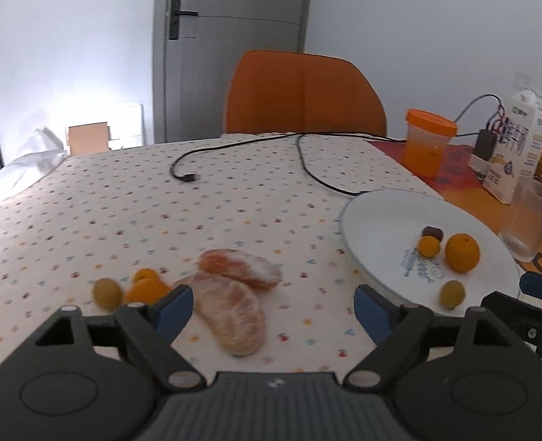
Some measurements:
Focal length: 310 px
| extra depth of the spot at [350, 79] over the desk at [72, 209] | 0.47 metres |
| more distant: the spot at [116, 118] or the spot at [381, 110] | the spot at [116, 118] |
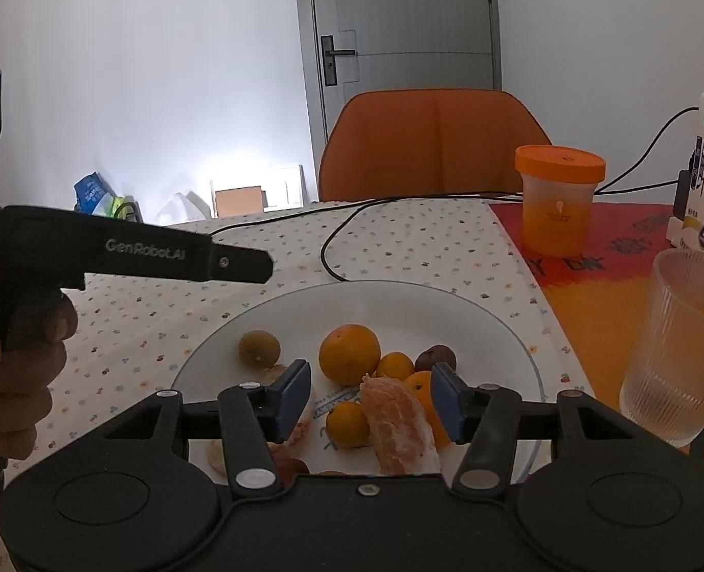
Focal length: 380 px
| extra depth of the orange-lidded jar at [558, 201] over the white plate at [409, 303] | 0.07 metres |
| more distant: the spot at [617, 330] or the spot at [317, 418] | the spot at [617, 330] |
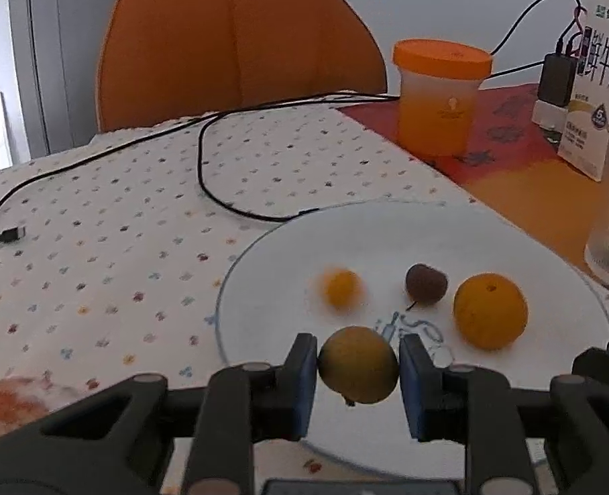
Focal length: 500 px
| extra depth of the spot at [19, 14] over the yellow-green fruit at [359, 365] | 1.13 metres |
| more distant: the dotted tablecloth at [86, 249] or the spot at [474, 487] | the dotted tablecloth at [86, 249] |
